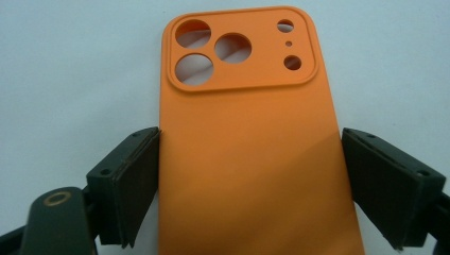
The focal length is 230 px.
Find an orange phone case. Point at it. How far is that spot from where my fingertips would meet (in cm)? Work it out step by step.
Where the fingertips would meet: at (244, 142), depth ≈ 11.4 cm
Orange phone case: at (255, 193), depth ≈ 7.9 cm
Ahead = object depth − fingertip depth = 7.9 − 11.4 = -3.5 cm
Right of the fingertips ≈ 0.1 cm
Down from the fingertips ≈ 1.5 cm
Straight-line distance = √(ahead² + right² + down²) = √((-3.5)² + 0.1² + 1.5²) = 3.8 cm
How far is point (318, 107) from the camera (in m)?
0.088
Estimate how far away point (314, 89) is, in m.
0.090
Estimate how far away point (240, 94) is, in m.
0.090
